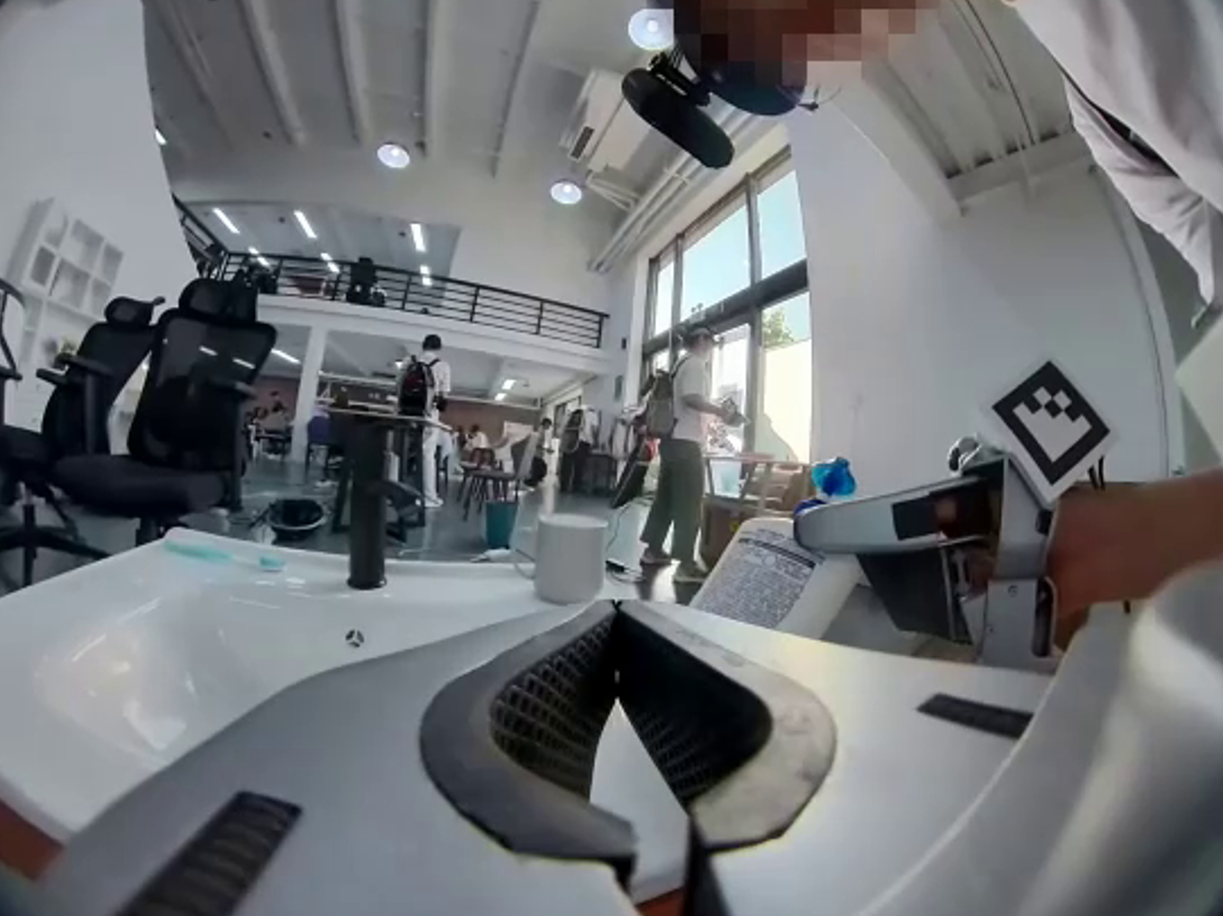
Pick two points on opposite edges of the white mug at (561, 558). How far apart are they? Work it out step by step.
Actual span: about 7.8 cm
Opposite edges: (536, 558), (602, 558)
Span in the image = 602 - 536 = 66 px
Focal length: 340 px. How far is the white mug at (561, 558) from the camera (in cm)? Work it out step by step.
Depth = focal length * actual span / span in the image = 340 * 7.8 / 66 = 40.2 cm
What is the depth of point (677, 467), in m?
2.026
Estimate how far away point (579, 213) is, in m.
6.805
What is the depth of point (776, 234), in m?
3.595
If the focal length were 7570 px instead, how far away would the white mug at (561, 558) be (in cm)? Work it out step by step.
Depth = focal length * actual span / span in the image = 7570 * 7.8 / 66 = 894.6 cm
